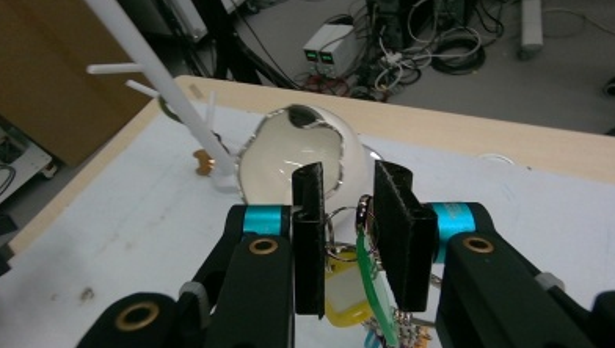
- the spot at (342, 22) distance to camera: 196 centimeters
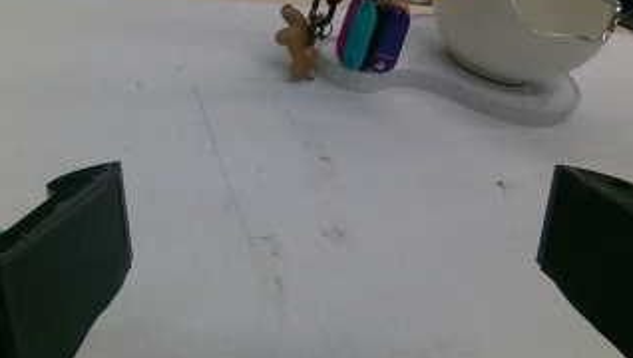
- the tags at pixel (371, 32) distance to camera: 29 centimeters
